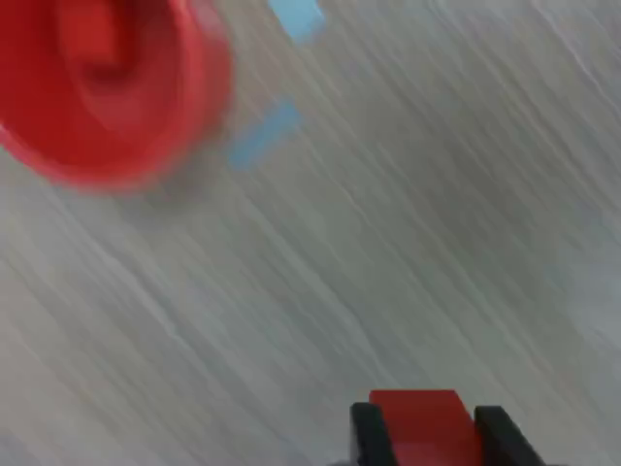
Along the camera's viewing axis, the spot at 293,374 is 12.6 inches out.
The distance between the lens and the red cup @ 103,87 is 11.4 inches.
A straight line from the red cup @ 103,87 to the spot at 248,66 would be 2.8 inches long.
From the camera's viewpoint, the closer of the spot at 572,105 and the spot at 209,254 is the spot at 572,105.
